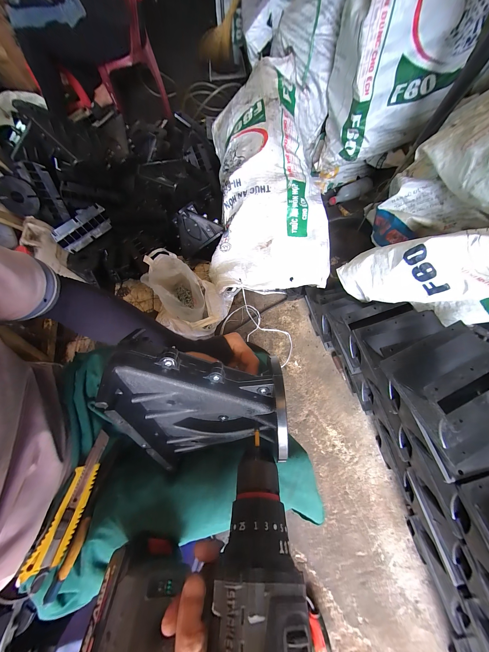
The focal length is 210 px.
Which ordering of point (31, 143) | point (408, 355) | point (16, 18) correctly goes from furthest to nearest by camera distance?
point (16, 18) > point (31, 143) > point (408, 355)

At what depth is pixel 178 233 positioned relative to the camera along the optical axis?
0.855 metres

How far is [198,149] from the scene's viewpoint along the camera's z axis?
95.7 cm

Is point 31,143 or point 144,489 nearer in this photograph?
point 144,489

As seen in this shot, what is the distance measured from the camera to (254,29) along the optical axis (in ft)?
3.569

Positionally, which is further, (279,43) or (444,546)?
(279,43)

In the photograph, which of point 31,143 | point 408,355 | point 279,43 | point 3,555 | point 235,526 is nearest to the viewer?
point 235,526

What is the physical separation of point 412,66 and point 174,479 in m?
1.319

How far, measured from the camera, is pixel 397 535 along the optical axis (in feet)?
2.012

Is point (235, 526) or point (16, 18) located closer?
point (235, 526)

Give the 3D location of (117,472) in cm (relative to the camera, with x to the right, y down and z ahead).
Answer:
(-20.1, 23.2, 32.6)

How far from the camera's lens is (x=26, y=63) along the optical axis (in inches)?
55.37

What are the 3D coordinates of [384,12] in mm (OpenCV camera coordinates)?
(408, -915, 601)

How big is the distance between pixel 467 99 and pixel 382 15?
0.458 metres

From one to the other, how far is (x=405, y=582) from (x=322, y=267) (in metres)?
0.970

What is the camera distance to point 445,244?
48.0 cm

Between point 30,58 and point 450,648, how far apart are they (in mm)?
3383

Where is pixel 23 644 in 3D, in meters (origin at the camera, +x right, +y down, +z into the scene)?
(-0.486, 0.700, 0.452)

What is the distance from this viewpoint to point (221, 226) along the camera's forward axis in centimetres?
84.5

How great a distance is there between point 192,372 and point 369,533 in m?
0.824

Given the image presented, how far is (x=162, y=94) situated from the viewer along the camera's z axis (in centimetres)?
150.5

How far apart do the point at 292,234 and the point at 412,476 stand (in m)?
0.818

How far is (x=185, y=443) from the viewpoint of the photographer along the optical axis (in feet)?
0.912
